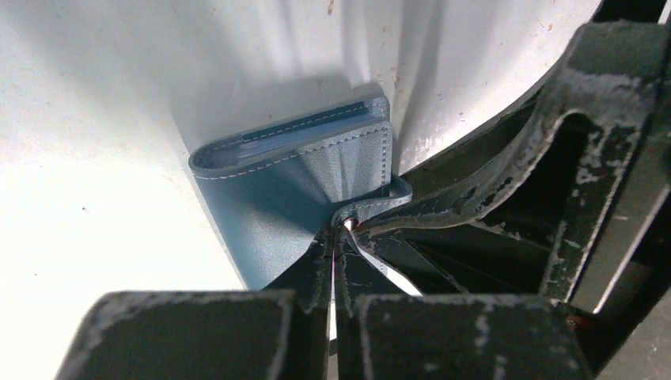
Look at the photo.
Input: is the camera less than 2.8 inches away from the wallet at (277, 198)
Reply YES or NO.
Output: NO
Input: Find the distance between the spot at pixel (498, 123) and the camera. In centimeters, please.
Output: 11.7 centimeters
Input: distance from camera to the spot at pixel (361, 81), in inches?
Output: 5.1 inches
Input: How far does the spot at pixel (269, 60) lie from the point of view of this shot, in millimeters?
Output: 112 millimeters
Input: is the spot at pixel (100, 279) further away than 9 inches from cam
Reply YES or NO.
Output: NO
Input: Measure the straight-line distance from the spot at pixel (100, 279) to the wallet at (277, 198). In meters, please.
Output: 0.084 meters
